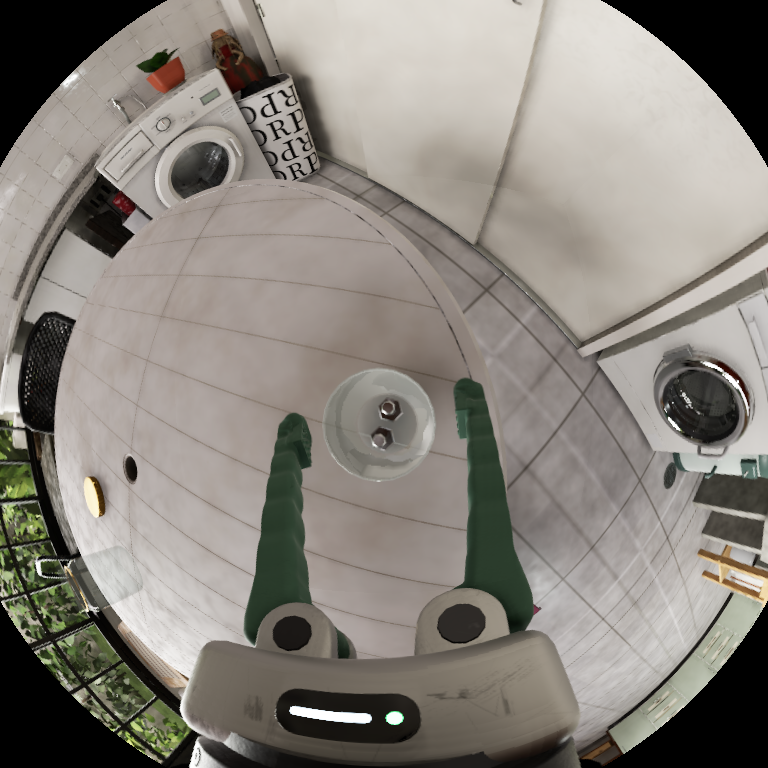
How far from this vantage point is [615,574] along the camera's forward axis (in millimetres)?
730

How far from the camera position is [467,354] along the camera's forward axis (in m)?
0.22

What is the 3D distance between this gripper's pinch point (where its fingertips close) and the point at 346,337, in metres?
0.09

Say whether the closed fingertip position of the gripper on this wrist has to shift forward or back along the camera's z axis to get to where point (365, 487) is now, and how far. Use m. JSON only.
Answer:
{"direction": "forward", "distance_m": 0.041}

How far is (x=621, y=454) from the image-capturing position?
32.84 inches

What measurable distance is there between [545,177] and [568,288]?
425 millimetres

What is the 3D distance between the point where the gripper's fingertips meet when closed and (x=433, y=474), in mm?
81

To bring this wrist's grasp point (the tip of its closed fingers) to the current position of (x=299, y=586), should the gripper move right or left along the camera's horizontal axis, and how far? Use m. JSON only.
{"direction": "left", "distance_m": 0.020}

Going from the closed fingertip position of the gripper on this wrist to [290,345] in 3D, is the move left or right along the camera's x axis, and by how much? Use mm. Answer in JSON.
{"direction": "left", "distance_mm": 85}

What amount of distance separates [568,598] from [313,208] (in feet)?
5.36

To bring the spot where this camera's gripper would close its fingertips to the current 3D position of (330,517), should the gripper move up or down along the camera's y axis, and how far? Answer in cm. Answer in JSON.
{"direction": "down", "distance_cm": 9.9}

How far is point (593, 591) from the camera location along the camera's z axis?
0.73 meters

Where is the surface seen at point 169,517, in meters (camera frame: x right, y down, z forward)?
(-0.263, 0.164, 0.221)

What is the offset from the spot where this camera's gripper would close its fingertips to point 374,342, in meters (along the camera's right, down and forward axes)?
(-0.006, -0.055, 0.058)

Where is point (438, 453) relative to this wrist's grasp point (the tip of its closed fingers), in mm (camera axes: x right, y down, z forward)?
(48, 39, 41)

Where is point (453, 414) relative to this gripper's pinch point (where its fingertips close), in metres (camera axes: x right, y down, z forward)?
(0.061, 0.007, 0.044)

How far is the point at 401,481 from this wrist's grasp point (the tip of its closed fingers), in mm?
76

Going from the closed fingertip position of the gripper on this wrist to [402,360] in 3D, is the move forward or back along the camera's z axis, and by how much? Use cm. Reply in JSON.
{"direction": "forward", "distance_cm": 5.4}

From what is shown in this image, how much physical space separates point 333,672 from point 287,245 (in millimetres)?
321

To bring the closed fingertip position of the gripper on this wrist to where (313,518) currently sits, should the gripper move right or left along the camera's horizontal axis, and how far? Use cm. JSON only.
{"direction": "left", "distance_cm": 6.1}
